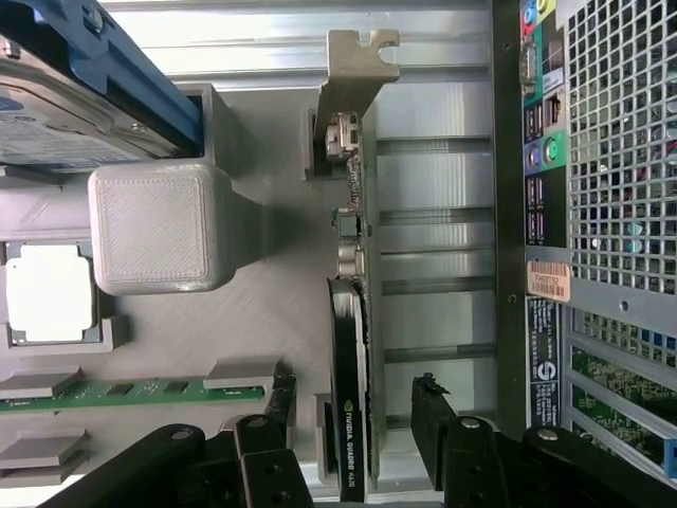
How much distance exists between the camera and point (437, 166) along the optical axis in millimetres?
236

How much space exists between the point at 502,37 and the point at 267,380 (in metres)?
0.212

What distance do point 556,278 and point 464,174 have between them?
78 mm

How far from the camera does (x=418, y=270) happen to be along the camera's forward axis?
0.240 meters

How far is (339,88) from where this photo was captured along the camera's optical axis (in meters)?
0.117

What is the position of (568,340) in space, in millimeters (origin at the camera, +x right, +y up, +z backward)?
(122, -43, -219)

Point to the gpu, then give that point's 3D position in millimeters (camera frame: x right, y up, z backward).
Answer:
(351, 349), at (5, -34, -155)

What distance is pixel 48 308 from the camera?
0.693ft

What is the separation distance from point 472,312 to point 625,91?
135mm

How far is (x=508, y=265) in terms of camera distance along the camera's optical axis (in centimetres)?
22.2

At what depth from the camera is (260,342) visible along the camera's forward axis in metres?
0.234

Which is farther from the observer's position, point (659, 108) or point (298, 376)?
point (298, 376)

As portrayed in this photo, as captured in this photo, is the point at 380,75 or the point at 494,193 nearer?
the point at 380,75

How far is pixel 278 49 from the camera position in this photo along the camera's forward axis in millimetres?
229

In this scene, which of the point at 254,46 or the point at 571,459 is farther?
the point at 254,46

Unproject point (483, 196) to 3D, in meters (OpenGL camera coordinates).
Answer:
(0.083, 0.036, -0.237)

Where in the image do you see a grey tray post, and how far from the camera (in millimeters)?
[160,227], 88 millimeters

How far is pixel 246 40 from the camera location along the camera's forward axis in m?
0.228

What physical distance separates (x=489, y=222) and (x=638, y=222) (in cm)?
9.8
